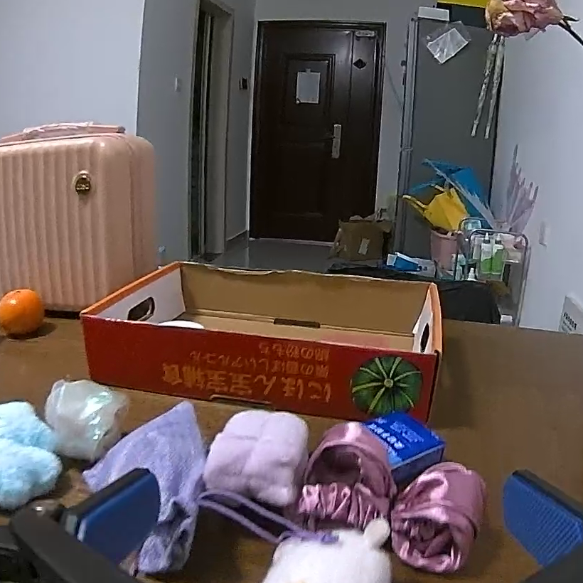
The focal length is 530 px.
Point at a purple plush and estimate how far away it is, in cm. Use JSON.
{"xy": [259, 453], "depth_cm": 29.3}
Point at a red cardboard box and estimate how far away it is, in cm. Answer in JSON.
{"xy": [350, 348], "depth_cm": 41.8}
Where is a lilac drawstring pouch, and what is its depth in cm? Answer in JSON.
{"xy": [168, 444], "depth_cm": 30.5}
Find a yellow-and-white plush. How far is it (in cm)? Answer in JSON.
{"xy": [341, 579], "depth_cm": 22.0}
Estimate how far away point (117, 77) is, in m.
2.452
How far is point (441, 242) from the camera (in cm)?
267.2
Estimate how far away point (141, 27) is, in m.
2.332
